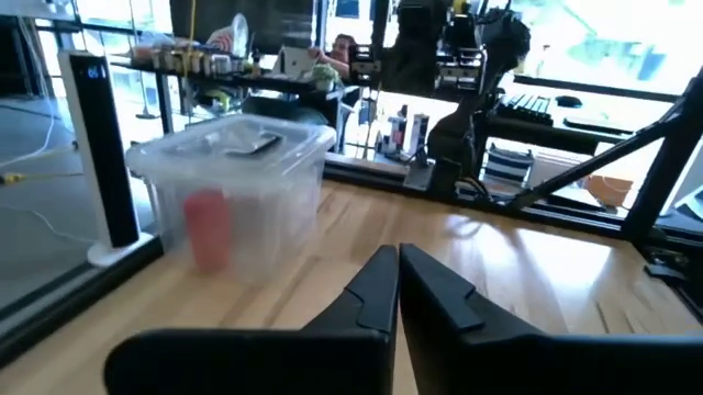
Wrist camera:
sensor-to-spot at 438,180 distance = 73cm
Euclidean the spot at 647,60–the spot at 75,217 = 389cm
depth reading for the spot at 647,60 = 246cm
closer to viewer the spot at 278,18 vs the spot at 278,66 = the spot at 278,66
